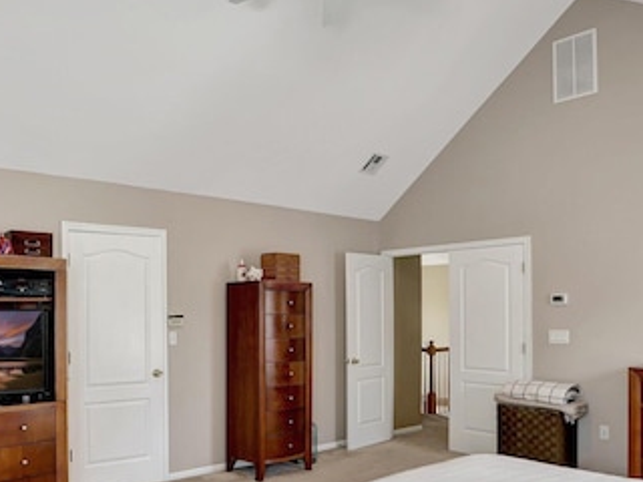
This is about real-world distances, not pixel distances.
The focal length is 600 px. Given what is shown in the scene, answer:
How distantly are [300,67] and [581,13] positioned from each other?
256 centimetres

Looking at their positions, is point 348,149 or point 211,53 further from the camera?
point 348,149

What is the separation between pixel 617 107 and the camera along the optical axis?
5.58 metres

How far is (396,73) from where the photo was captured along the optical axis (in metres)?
5.32

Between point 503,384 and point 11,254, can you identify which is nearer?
point 11,254

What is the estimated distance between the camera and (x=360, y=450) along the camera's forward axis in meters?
6.08

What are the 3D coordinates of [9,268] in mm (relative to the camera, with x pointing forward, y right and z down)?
(3508, -1960, 156)

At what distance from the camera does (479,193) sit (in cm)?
629

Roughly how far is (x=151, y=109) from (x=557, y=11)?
3.59m

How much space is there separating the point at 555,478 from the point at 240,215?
3485 mm

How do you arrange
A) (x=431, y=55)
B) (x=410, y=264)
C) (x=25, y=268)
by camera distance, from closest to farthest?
1. (x=25, y=268)
2. (x=431, y=55)
3. (x=410, y=264)

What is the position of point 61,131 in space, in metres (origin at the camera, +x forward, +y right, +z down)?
(4.05, -1.81, -0.77)

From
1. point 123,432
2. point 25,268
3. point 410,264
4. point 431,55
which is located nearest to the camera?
point 25,268

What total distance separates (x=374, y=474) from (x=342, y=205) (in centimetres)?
268

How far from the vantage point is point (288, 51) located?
4.49 meters

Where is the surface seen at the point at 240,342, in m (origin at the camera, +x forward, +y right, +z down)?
(5.15, -0.71, 0.88)

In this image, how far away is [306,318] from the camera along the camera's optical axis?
539 centimetres

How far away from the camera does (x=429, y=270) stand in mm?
10217

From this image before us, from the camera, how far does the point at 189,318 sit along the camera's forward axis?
505 centimetres

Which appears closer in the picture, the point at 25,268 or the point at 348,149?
the point at 25,268

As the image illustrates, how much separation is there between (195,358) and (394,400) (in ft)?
9.43

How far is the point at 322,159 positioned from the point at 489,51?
1.62 m

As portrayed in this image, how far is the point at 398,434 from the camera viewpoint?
6930 mm
